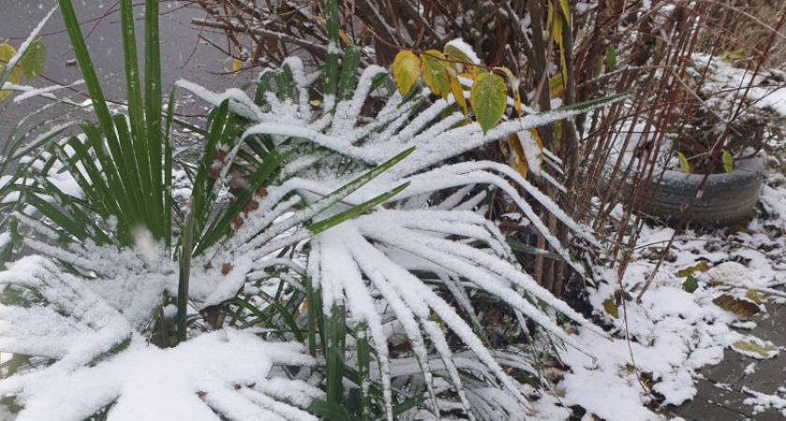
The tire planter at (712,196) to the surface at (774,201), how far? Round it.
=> Approximately 0.6 metres.
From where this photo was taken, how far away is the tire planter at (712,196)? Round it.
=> Approximately 3.6 metres.
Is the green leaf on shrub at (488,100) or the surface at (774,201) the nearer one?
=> The green leaf on shrub at (488,100).
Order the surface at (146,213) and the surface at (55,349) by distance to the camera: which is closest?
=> The surface at (55,349).
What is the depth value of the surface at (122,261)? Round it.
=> Approximately 1.6 metres.
